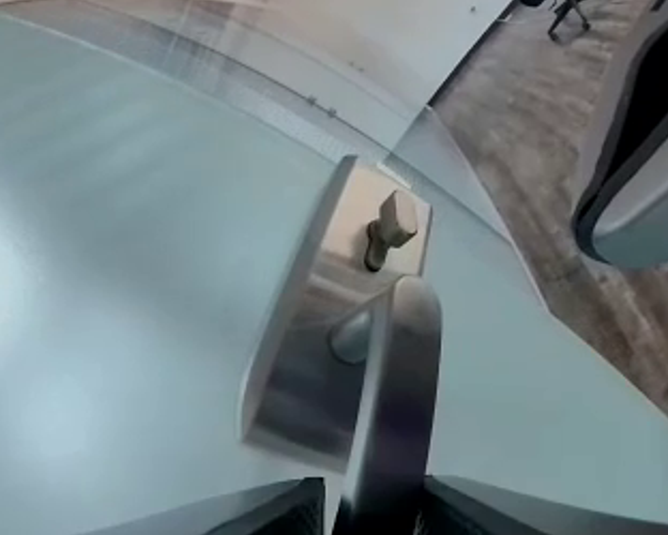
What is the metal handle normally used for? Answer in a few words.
Opening and closing a door
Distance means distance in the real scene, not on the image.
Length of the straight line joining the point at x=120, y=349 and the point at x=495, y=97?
I get 3042 millimeters.
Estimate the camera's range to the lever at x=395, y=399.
It's roughly 90 millimeters from the lens.
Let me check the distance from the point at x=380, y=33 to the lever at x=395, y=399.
Roughly 4302 millimeters.
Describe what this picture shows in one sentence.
A gripper is at a metal lever handle on a pale door, with a small knob on the handle's metal plate and a wood-look floor visible beyond.
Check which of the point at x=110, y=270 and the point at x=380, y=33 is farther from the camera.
The point at x=380, y=33 is further away.
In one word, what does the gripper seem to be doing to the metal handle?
Grasping
